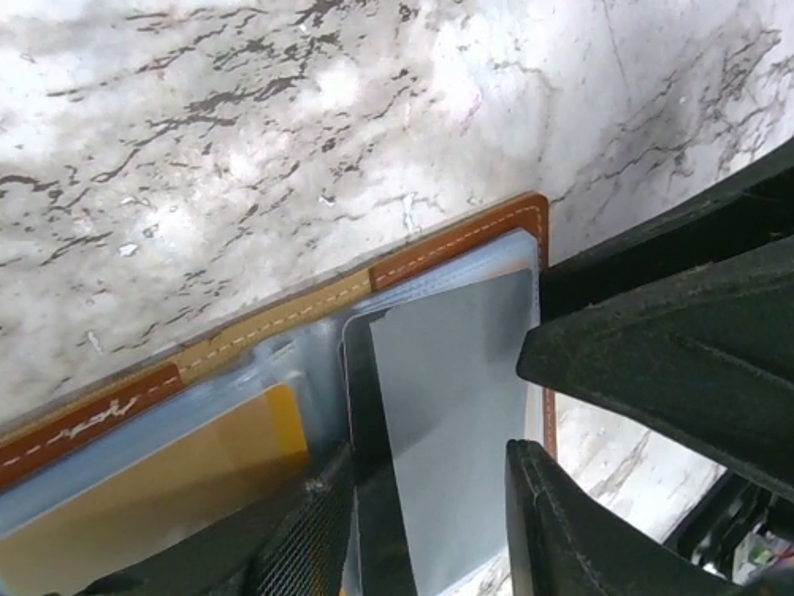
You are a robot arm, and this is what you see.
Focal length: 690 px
Which side of the dark glossy card at x=450, y=408 would I tap, left or right as seen in the image, to move it farther from the orange-yellow card at x=151, y=496?
Left
When swapping the dark glossy card at x=450, y=408 and the orange-yellow card at x=151, y=496, which object travels toward the left of the frame: the dark glossy card at x=450, y=408 or the orange-yellow card at x=151, y=496?
The dark glossy card
